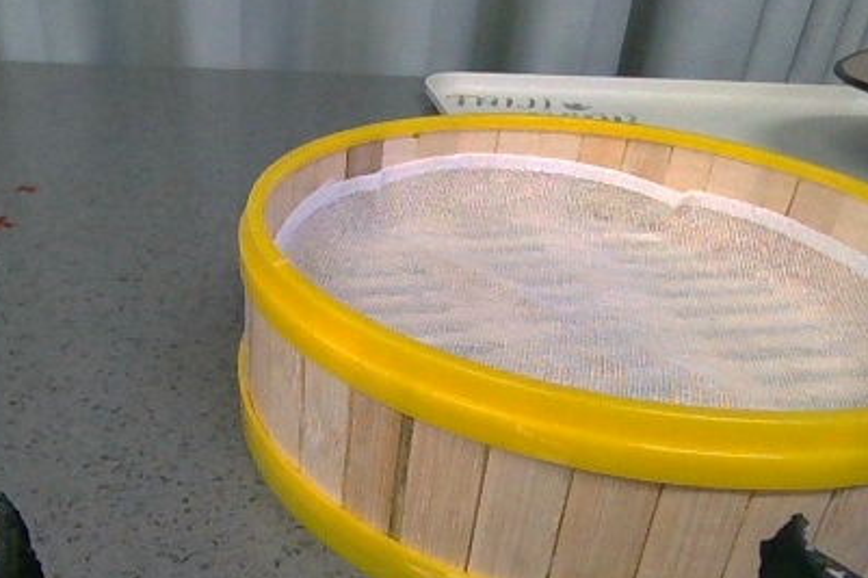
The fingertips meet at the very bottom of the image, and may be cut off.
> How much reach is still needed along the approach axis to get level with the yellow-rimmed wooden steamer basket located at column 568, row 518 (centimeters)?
roughly 6.5 centimeters
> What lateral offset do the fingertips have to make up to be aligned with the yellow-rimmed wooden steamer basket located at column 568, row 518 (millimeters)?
right: 44 millimeters
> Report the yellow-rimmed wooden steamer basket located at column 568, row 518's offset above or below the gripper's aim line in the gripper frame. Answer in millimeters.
down: 45 millimeters
